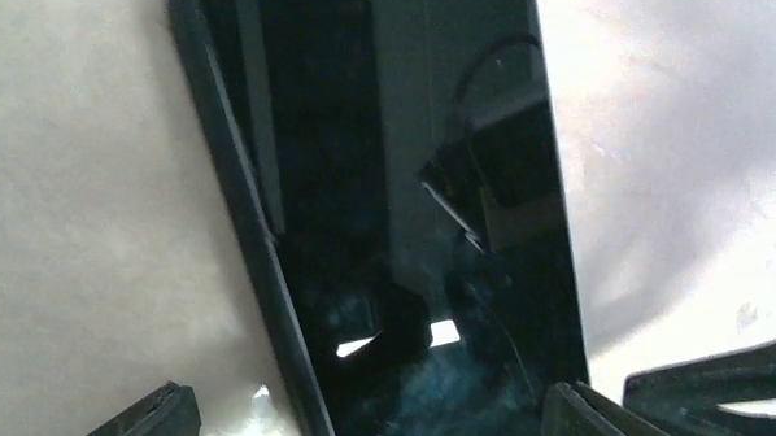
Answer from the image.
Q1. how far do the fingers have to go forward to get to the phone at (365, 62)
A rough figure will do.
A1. 4 cm

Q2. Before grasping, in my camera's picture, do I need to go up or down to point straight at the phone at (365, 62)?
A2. up

